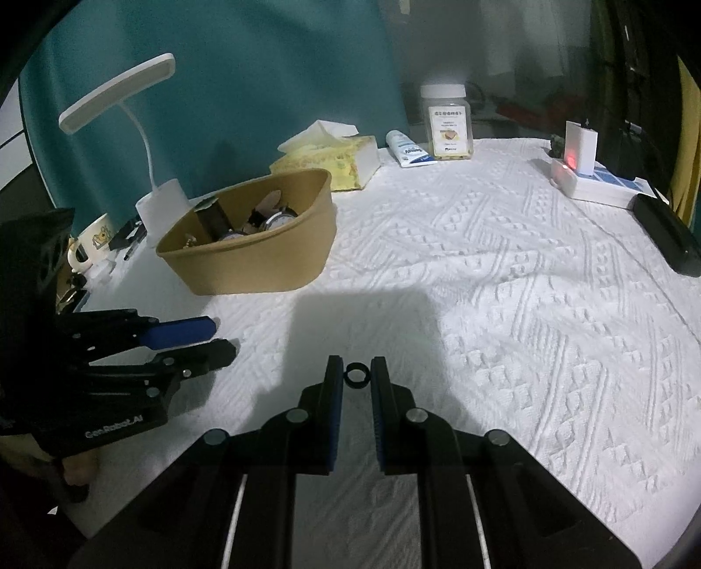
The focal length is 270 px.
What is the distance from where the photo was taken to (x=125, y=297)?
26.0 cm

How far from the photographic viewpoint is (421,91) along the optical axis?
28.5 cm

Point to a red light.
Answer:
(571, 164)

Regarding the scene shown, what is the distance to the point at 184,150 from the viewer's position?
0.391 m

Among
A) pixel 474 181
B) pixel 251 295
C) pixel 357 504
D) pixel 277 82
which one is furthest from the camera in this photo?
pixel 277 82

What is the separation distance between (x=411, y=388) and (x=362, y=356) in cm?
3.4

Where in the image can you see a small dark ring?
(357,377)

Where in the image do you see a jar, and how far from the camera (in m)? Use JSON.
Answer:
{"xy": [447, 123], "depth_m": 0.295}

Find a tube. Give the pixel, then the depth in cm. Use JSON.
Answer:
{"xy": [408, 151], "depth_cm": 34.5}

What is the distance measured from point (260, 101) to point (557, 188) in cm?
44.6

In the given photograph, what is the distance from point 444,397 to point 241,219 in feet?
0.888

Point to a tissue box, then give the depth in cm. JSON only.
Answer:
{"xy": [338, 164], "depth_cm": 28.2}

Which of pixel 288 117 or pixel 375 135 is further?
pixel 375 135

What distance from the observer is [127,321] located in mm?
138

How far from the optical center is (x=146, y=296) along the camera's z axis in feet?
0.808

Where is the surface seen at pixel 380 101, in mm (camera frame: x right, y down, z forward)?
(41, -302, 342)

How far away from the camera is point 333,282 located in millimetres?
197

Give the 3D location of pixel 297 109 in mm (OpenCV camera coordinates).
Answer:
(-90, -294, 349)

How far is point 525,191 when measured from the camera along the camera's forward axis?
24.0cm

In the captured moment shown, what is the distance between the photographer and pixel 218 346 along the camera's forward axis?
0.153 m

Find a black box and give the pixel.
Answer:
[666,234]

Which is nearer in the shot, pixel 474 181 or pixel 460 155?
pixel 474 181

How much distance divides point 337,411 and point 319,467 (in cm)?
2.4
